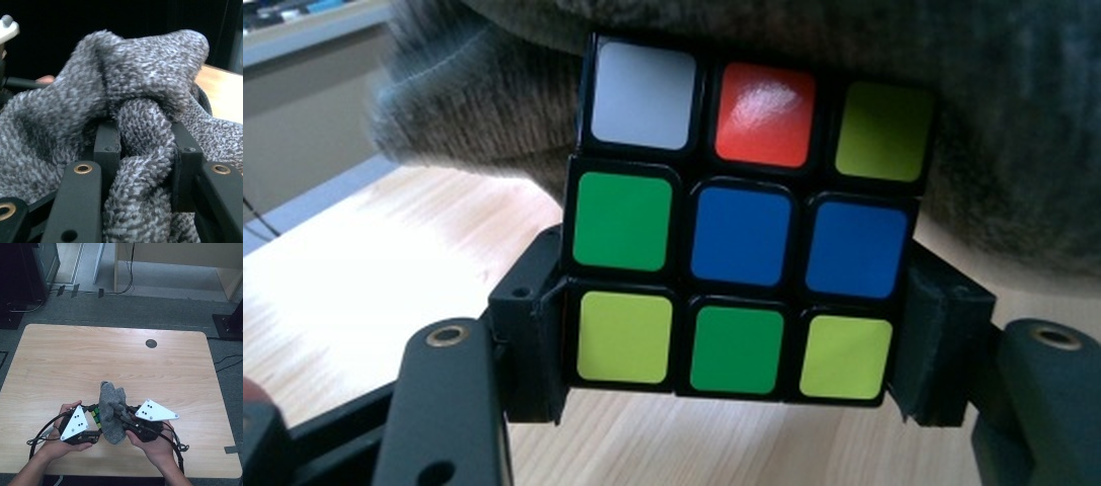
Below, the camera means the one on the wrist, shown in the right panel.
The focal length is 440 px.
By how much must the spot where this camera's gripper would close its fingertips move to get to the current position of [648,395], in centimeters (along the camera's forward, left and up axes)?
(8.6, 2.0, -6.2)

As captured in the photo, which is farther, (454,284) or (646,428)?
(454,284)

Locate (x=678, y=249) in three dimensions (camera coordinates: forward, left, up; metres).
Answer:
(0.078, -0.001, -0.001)

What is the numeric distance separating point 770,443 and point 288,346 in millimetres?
296

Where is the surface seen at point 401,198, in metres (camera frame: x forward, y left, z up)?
(0.405, 0.251, 0.041)

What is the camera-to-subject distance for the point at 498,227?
13.17 inches

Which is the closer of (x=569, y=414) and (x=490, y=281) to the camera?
(x=569, y=414)

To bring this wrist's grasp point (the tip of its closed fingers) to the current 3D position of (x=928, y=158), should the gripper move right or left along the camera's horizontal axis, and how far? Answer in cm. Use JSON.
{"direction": "right", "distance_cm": 3.5}

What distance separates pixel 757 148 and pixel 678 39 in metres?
0.022

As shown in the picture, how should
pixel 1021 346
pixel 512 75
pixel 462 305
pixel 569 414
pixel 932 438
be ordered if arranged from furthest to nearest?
1. pixel 462 305
2. pixel 569 414
3. pixel 932 438
4. pixel 512 75
5. pixel 1021 346

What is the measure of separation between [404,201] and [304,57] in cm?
125.1

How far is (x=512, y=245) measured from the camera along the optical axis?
31.3 centimetres

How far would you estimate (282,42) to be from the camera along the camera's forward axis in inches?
46.65

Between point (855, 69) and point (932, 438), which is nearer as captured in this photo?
point (855, 69)

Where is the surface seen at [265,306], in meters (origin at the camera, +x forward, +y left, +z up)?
(0.312, 0.290, -0.046)

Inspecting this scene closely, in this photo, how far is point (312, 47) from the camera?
1252 mm

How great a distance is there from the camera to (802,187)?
77mm

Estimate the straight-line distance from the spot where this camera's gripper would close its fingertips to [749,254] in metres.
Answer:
0.037

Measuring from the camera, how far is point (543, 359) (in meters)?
0.074

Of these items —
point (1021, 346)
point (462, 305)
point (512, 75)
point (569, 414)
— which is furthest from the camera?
point (462, 305)

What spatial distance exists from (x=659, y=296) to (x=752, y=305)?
1.7cm

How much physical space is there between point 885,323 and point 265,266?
1.514ft

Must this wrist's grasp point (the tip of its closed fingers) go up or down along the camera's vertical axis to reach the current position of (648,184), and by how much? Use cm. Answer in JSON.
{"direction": "up", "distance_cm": 1.7}

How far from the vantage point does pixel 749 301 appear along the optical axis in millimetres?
79

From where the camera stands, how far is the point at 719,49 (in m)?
0.072

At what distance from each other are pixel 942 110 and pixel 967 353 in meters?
0.041

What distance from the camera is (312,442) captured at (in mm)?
60
